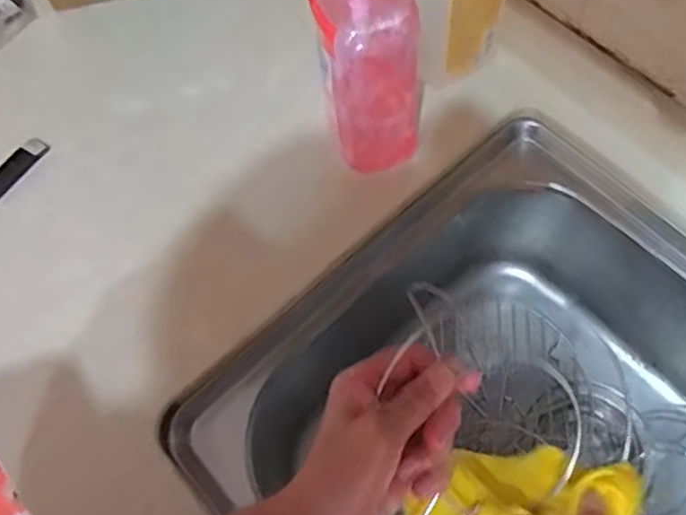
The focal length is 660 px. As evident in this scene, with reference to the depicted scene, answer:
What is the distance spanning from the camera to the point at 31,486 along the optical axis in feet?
1.75

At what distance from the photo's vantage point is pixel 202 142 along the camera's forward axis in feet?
2.17

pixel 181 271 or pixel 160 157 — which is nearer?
pixel 181 271

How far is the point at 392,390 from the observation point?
0.40 m

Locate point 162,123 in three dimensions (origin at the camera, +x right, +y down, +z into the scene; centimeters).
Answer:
(-17.5, -13.4, 65.7)

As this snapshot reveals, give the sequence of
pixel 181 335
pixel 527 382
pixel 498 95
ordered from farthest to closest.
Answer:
pixel 527 382 → pixel 498 95 → pixel 181 335

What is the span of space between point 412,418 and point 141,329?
0.889 feet

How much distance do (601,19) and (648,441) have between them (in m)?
0.43

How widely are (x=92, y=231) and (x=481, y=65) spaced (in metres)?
0.40

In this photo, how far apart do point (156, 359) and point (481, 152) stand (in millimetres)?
349

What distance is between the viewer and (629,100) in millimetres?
578

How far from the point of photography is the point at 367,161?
1.910ft

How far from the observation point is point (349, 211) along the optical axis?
1.935 ft

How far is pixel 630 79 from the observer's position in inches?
22.81

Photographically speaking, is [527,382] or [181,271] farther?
[527,382]

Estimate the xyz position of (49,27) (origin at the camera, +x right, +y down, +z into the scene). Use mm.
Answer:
(-307, -246, 708)

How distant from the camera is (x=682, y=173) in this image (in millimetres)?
563

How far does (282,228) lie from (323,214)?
0.04 meters

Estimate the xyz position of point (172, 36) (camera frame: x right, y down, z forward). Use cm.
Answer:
(-18.0, -23.9, 70.7)

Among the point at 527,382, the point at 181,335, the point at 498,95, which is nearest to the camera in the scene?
the point at 181,335

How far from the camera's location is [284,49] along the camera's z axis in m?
0.69

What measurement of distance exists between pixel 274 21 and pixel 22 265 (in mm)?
342

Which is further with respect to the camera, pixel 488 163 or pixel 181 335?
pixel 488 163
